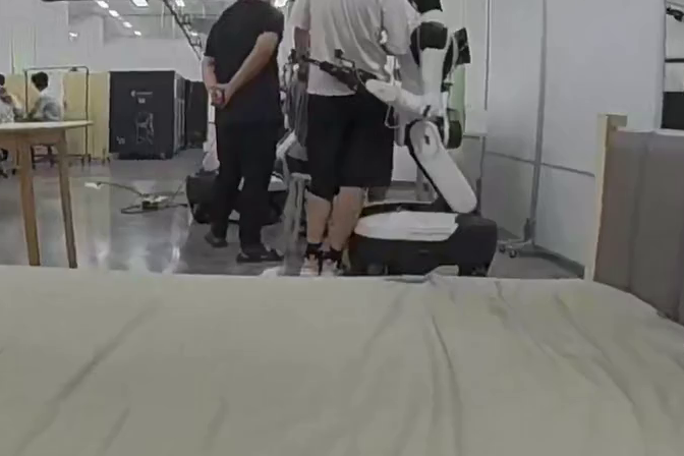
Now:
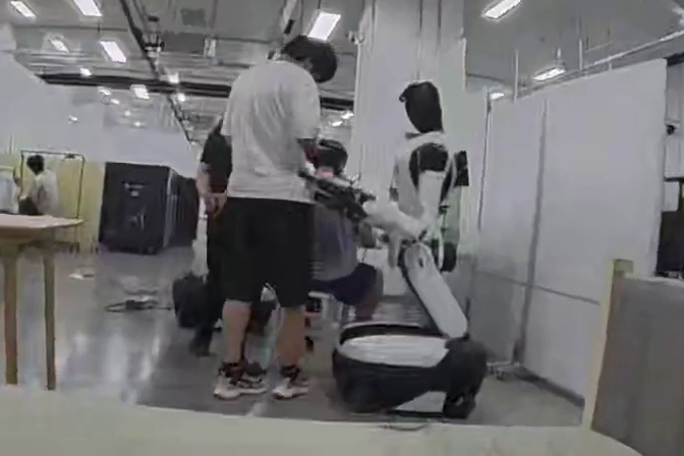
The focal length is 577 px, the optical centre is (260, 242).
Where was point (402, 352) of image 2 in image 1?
[413, 228]
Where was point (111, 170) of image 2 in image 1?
[116, 80]
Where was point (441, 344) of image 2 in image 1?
[451, 219]
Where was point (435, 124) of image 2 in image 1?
[433, 3]
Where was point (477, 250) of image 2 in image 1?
[485, 131]
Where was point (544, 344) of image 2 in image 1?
[553, 221]
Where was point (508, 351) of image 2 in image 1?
[519, 229]
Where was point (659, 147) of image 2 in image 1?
[659, 24]
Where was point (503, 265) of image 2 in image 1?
[511, 144]
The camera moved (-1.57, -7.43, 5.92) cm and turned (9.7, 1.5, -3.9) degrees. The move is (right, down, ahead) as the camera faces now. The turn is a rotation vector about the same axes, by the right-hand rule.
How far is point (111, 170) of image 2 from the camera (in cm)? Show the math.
In image 1: (116, 80)
Lens distortion: too large to triangulate
Depth by eye ~ 787.3 cm
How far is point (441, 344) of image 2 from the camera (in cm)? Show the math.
In image 1: (451, 219)
Lens distortion: too large to triangulate
Depth by eye ~ 252.6 cm
